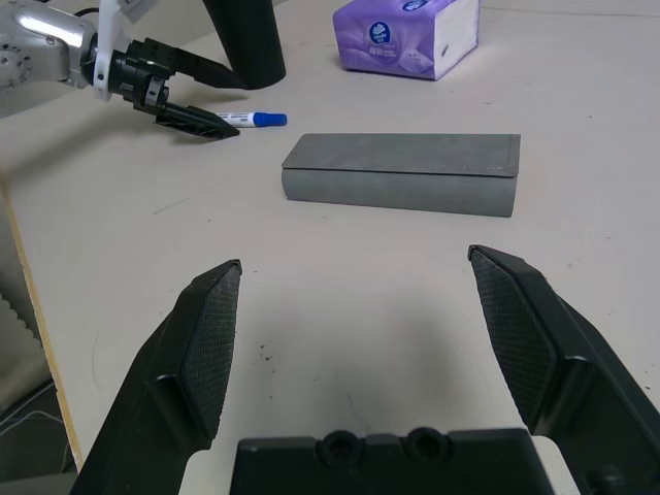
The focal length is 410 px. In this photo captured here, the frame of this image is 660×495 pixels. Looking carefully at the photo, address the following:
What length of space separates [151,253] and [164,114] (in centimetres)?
16.2

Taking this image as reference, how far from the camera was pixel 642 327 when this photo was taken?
17.7 centimetres

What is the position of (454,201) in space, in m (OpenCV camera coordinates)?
(0.081, -0.029, 0.252)

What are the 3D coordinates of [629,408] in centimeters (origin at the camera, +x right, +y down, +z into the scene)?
(5.1, 2.7, 6.7)

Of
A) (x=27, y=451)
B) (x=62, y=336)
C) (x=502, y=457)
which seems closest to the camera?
(x=502, y=457)

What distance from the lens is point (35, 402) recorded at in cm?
111.8

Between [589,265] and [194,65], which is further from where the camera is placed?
[194,65]

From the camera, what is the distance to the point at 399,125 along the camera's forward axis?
34.8 centimetres

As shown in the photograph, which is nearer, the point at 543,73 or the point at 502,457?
the point at 502,457

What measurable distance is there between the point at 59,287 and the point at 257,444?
0.287 metres

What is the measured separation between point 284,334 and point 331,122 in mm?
231

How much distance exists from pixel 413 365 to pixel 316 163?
0.153 metres

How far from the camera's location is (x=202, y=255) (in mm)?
278

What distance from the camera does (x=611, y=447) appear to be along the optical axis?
0.071m

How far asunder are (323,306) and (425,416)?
0.262 feet

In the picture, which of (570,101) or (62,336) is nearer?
(62,336)

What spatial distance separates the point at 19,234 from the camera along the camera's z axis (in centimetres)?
34.9

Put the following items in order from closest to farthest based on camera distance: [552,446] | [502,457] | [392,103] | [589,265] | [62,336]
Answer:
[502,457] → [552,446] → [589,265] → [62,336] → [392,103]

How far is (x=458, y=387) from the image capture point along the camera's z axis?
0.580ft

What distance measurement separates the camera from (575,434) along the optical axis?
0.266ft

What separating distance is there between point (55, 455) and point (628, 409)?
4.196 ft

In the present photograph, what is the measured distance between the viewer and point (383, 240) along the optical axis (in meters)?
0.253

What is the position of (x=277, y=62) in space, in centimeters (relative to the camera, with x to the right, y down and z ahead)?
(-5.3, -21.2, 46.2)
